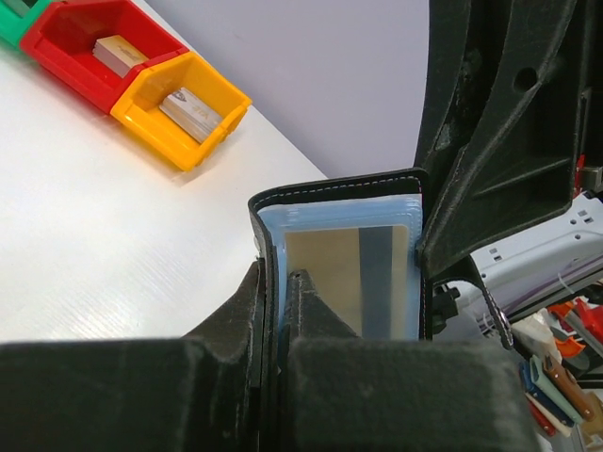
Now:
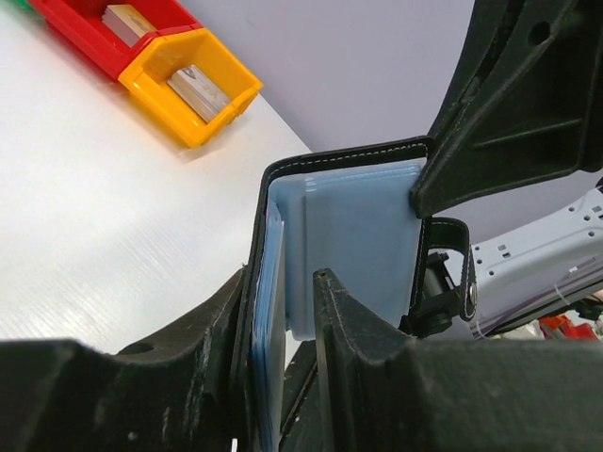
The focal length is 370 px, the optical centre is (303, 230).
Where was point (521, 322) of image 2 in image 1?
[528, 312]
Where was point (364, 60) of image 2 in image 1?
[351, 65]
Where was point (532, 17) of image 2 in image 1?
moved
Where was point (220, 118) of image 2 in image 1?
[212, 139]
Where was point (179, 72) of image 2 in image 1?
[169, 97]
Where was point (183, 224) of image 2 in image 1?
[180, 247]
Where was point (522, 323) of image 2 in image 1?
[529, 313]
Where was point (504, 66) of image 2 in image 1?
moved
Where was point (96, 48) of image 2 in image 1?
[87, 85]
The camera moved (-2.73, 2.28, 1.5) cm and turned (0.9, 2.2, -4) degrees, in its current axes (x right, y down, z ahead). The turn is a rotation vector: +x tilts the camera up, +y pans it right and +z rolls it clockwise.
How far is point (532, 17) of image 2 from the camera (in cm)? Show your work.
Match in image 1: it moved, so can't triangulate
Depth by eye ≈ 13.9 cm
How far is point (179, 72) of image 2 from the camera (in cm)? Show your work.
Match in image 1: (169, 97)
Lens distortion: small
With the camera's turn undone = (169, 97) rotated by (-0.9, -2.2, 4) degrees = (163, 92)
Parallax in y = 92 - 72 = 20 px
Pixels from centre = 92 - 230 = -138 px
Depth = (focal length · move down - pixels from centre · move ahead) / parallax = (370 · 2.28 - (-138) · 1.5) / 20 = (843.6 - (-207)) / 20 = 1050.6 / 20 = 52.5 cm
